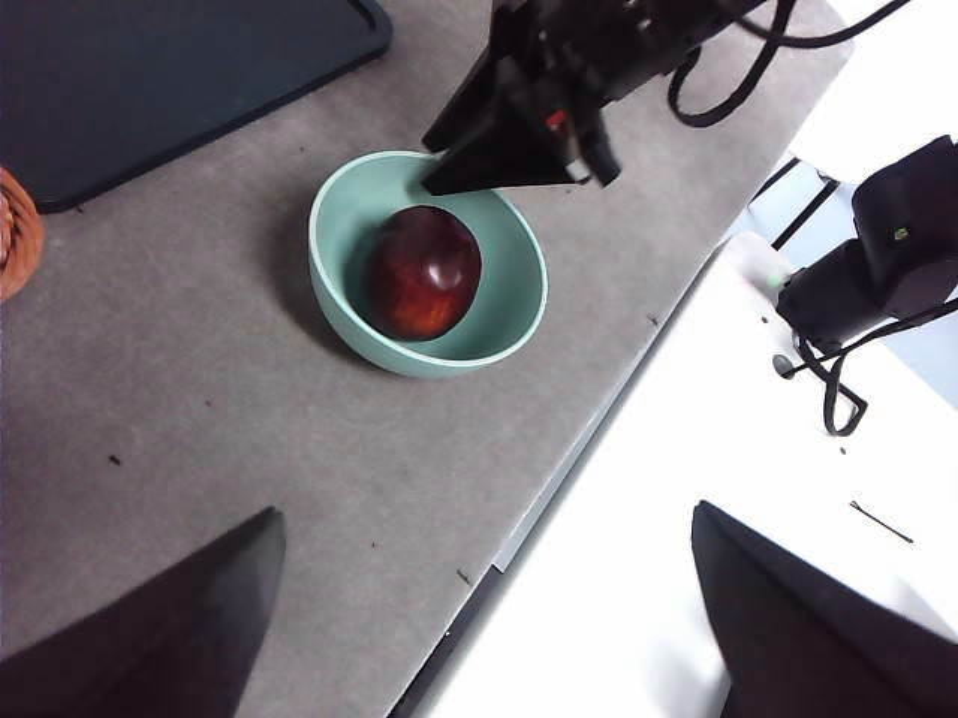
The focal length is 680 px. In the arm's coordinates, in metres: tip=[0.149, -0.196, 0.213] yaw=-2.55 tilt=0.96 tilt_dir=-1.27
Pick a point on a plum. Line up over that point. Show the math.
Plum: pixel (422, 272)
Spot straight below the gripper: (314, 666)
Gap right in the image ≈ 0.017 m
Gap up in the image ≈ 0.161 m
Image right, in the arm's axes = (cos(yaw), sin(yaw)) = (cos(-2.55), sin(-2.55)) = (-0.830, -0.558)
Image up, in the arm's axes = (-sin(yaw), cos(yaw)) = (0.558, -0.830)
Move = gap right × image right + gap up × image up = 0.017 × (-0.830, -0.558) + 0.161 × (0.558, -0.830) = (0.076, -0.143) m
Goal = tip + move = (0.149, -0.196) + (0.076, -0.143) = (0.225, -0.339) m
Distance to move = √(0.076² + (-0.143)²) = 0.162 m
Already lined up (within 0.02 m)? 0.162 ≥ 0.02, so no
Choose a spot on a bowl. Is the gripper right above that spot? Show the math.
Bowl: pixel (327, 225)
Spot straight below the gripper: (314, 666)
Gap right in the image ≈ -0.026 m
Gap up in the image ≈ 0.192 m
Image right, in the arm's axes = (cos(yaw), sin(yaw)) = (cos(-2.55), sin(-2.55)) = (-0.830, -0.558)
Image up, in the arm's axes = (-sin(yaw), cos(yaw)) = (0.558, -0.830)
Move = gap right × image right + gap up × image up = -0.026 × (-0.830, -0.558) + 0.192 × (0.558, -0.830) = (0.129, -0.145) m
Goal = tip + move = (0.149, -0.196) + (0.129, -0.145) = (0.278, -0.341) m
Distance to move = √(0.129² + (-0.145)²) = 0.194 m
Lined up (within 0.02 m)? 0.194 ≥ 0.02, so no
